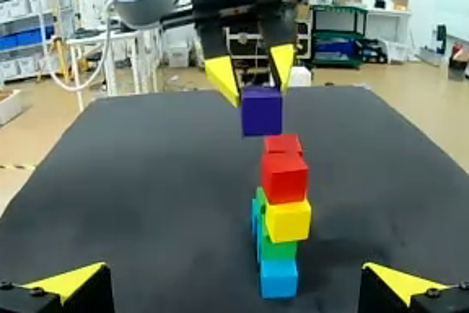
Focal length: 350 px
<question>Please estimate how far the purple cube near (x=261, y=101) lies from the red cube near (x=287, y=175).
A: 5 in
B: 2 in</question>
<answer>B</answer>
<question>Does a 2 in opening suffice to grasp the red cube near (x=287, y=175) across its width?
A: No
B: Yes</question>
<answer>B</answer>
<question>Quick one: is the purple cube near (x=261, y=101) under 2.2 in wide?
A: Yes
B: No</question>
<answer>A</answer>
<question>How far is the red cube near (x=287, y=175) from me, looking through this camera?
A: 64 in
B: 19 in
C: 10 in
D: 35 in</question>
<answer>C</answer>
